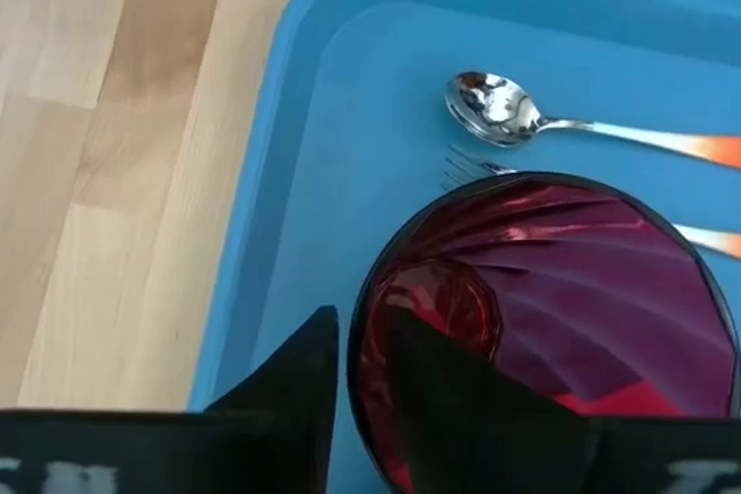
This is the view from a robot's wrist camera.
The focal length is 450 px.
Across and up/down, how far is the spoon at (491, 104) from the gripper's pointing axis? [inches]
Right 3.0 inches / up 1.9 inches
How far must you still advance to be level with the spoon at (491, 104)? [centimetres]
Approximately 13.7 centimetres
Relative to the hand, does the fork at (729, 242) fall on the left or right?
Right
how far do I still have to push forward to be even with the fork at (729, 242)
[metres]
Approximately 0.116 metres
